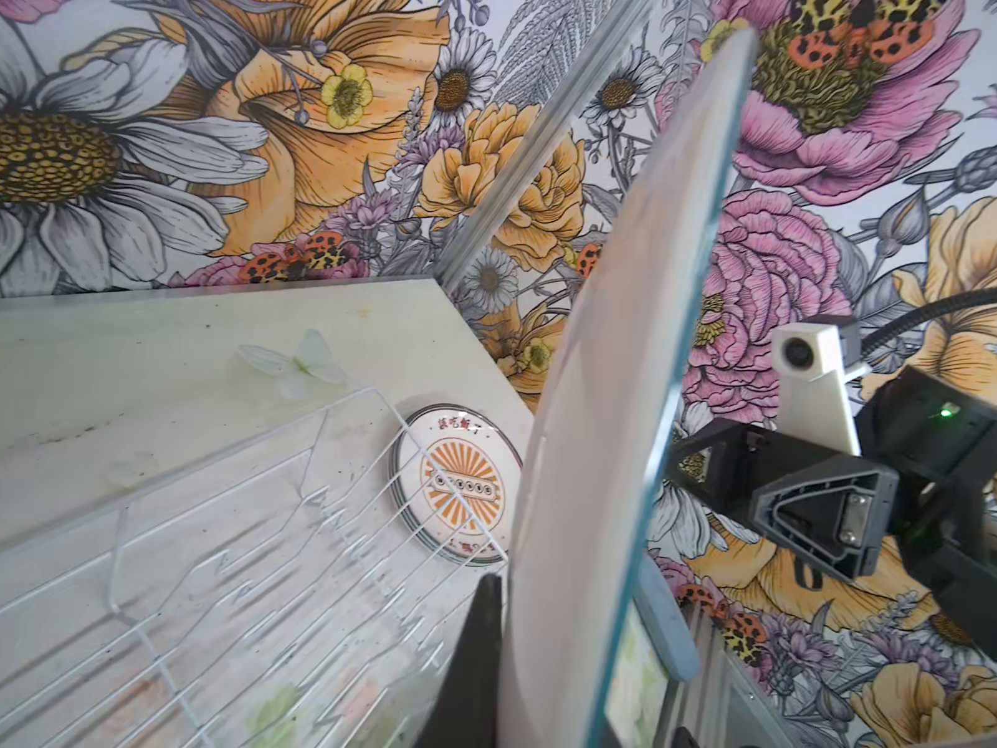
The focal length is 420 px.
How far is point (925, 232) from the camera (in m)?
0.499
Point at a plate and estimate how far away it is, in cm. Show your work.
Pixel: (468, 445)
Opposite edges: (440, 553), (465, 407)
Apparent size = √((465 − 440)² + (553 − 407)²) = 148 px
Physical size ≈ 18.7 cm
Depth = focal length × physical size / apparent size = 420 × 18.7 / 148 = 53.1 cm
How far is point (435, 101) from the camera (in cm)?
52.6
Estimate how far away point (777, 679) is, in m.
0.683
